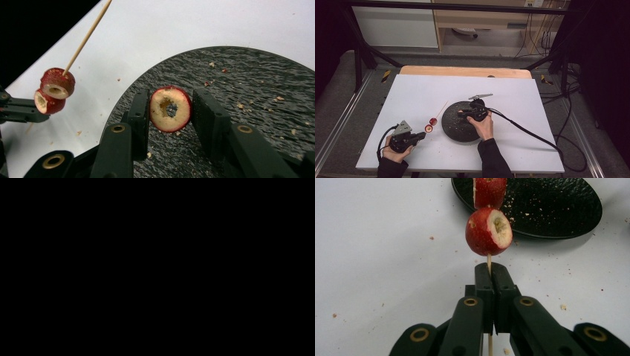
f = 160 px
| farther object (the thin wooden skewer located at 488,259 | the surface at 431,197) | the surface at 431,197 |
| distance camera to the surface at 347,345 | 0.116 m |
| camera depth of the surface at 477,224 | 0.087 m |
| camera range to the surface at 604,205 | 0.260 m |
